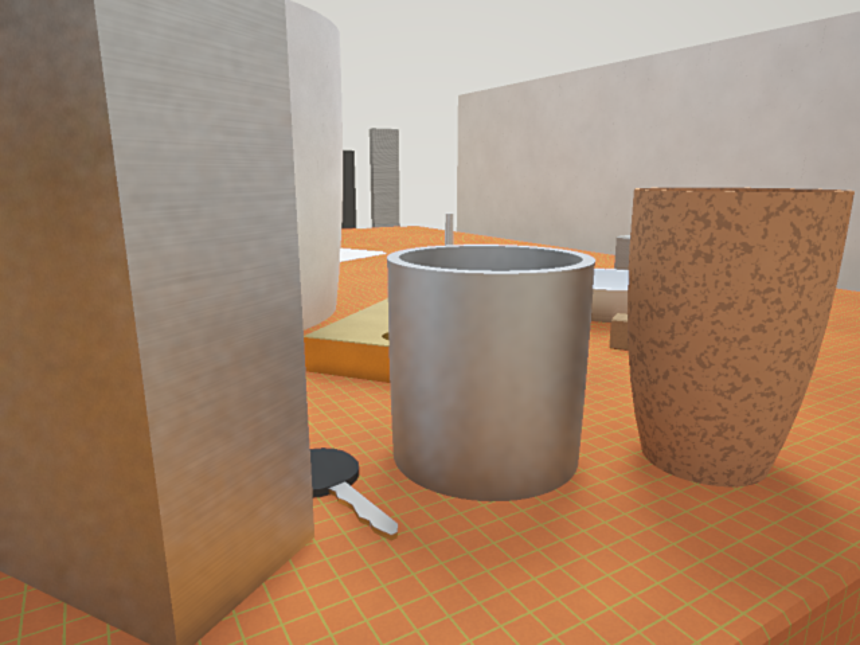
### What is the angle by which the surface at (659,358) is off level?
84°

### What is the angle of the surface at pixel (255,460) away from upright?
0°

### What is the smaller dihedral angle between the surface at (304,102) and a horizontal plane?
89°

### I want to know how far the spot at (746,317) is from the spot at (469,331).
0.08 metres

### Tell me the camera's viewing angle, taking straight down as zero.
76°

